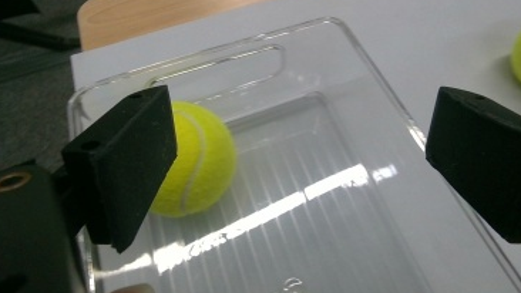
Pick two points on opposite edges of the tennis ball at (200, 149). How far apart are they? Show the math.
True size: about 6.0 cm
Endpoints: (187, 214), (208, 111)
Size in pixels = sqrt((208 - 187)^2 + (214 - 111)^2) = 105 px
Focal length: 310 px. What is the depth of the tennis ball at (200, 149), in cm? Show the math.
Distance = focal length * true size / size in pixels = 310 * 6.0 / 105 = 17.7 cm
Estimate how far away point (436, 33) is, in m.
0.28
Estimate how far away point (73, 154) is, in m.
0.06
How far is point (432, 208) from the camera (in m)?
0.20
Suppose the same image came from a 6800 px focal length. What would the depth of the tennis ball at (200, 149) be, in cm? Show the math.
Distance = focal length * true size / size in pixels = 6800 * 6.0 / 105 = 388.6 cm
